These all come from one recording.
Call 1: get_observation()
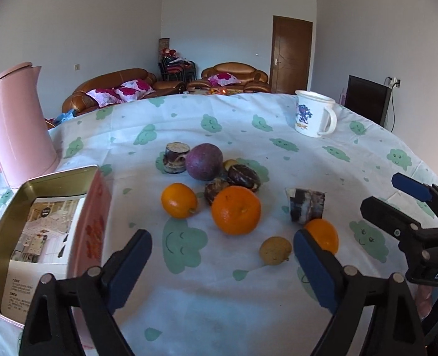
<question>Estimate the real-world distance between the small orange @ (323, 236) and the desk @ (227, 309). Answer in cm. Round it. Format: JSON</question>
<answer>{"estimate_cm": 10}</answer>
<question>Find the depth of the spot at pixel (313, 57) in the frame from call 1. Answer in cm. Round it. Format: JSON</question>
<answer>{"estimate_cm": 322}</answer>
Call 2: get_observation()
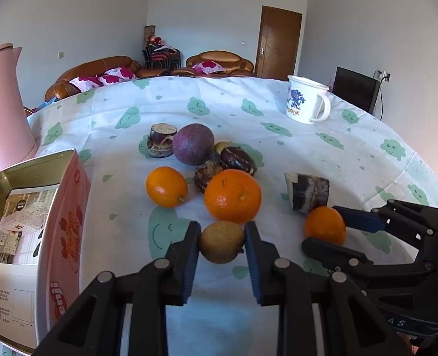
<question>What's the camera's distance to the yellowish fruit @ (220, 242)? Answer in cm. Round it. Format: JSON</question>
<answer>{"estimate_cm": 10}</answer>
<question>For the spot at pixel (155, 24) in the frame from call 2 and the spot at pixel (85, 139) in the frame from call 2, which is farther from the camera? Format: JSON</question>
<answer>{"estimate": "spot at pixel (155, 24) in the frame from call 2"}</answer>
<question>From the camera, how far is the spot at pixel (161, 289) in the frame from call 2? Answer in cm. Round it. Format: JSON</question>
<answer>{"estimate_cm": 7}</answer>
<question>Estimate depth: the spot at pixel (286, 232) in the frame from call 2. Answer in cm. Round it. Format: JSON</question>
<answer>{"estimate_cm": 16}</answer>
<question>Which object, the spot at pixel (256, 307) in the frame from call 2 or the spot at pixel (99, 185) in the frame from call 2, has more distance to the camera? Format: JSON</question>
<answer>{"estimate": "spot at pixel (99, 185) in the frame from call 2"}</answer>
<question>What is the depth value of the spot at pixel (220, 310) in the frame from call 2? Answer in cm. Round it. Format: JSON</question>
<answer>{"estimate_cm": 10}</answer>
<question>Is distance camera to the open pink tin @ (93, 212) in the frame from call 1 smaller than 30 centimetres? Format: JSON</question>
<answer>{"estimate": true}</answer>
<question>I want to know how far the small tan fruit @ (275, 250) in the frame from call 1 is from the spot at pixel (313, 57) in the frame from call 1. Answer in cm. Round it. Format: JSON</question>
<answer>{"estimate_cm": 457}</answer>
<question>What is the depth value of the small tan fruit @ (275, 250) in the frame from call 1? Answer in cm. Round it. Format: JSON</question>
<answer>{"estimate_cm": 15}</answer>
